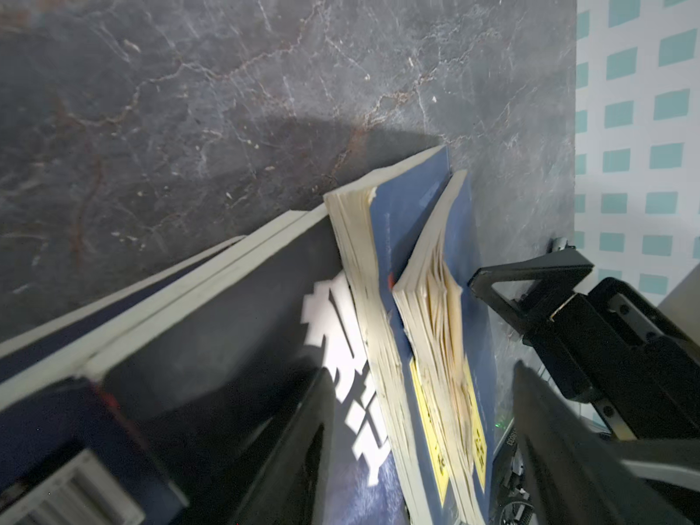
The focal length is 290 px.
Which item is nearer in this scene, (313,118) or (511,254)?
(313,118)

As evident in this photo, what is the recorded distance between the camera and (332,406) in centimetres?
9.8

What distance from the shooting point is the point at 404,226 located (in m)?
0.12

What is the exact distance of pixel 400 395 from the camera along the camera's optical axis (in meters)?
0.12

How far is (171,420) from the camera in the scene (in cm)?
6.7

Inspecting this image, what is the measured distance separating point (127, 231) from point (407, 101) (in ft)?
0.47

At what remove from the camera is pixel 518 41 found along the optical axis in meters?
0.27

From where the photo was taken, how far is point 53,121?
0.205 ft

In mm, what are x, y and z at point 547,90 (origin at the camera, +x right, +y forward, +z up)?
(239, 363, 196)

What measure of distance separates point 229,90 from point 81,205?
0.167 ft

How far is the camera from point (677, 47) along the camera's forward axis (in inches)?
16.87

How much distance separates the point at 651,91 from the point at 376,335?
62.5 centimetres

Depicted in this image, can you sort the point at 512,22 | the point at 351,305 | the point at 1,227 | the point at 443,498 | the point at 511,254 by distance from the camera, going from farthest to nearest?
1. the point at 511,254
2. the point at 512,22
3. the point at 443,498
4. the point at 351,305
5. the point at 1,227

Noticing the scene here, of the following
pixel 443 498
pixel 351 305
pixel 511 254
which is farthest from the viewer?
pixel 511 254

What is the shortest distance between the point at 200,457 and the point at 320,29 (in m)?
0.14

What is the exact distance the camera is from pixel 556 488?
0.07 m

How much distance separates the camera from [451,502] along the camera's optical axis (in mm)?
159

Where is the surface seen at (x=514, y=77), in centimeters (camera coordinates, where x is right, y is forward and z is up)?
(15.0, 27.3, 15.9)

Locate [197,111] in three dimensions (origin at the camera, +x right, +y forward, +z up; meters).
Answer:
(-0.045, 0.082, 0.041)

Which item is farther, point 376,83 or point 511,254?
point 511,254

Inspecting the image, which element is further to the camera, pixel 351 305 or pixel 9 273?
pixel 351 305

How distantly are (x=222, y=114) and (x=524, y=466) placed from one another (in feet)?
0.44
